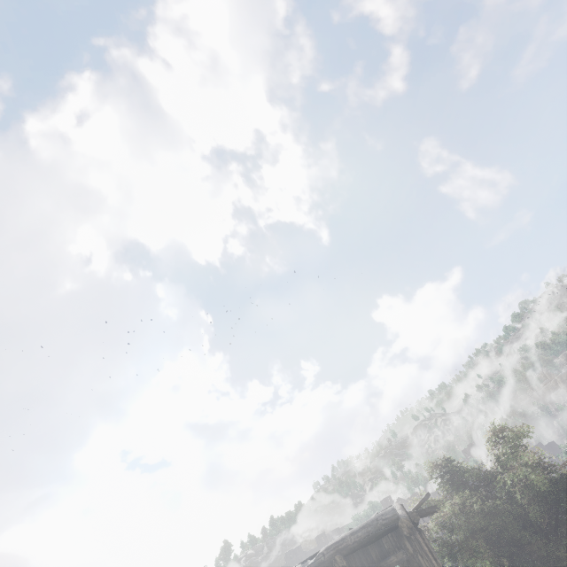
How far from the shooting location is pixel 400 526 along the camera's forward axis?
8.48m

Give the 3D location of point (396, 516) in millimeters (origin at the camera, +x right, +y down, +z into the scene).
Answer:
(3461, 7126, 8688)

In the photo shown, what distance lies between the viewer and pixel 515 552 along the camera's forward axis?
48.6 ft

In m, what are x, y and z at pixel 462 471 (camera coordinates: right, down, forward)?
(13.06, 13.77, 20.73)

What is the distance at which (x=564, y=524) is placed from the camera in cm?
1739

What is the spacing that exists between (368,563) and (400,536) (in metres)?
1.22

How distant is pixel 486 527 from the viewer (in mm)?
15164

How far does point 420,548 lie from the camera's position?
8102 mm

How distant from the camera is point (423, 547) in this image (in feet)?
26.8

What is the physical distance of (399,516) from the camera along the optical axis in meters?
8.70

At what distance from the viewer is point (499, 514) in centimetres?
1603

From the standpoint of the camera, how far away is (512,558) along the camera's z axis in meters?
15.1

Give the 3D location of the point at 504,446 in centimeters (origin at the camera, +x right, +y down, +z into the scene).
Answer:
(1514, 1114, 1942)

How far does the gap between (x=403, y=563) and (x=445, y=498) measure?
15.4 metres
